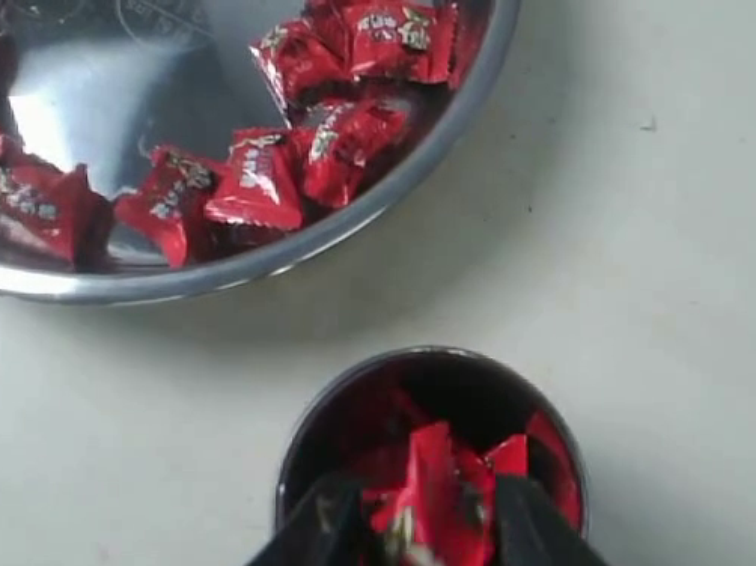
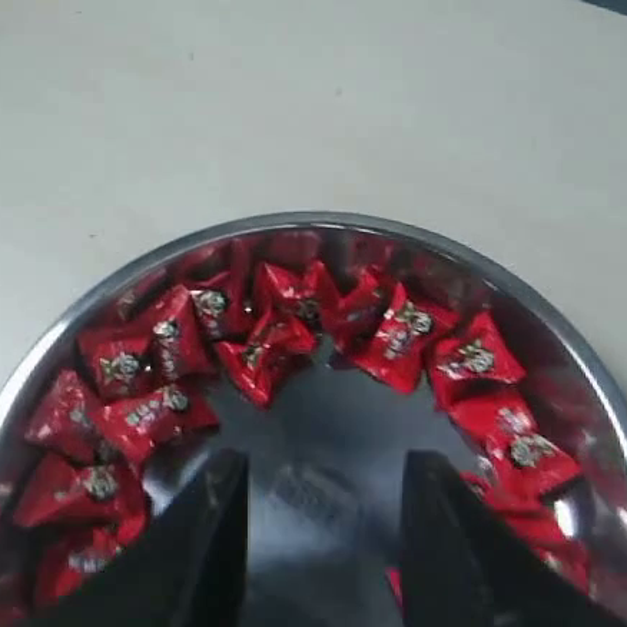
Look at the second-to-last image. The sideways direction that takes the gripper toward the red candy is left.
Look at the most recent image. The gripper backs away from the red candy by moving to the left.
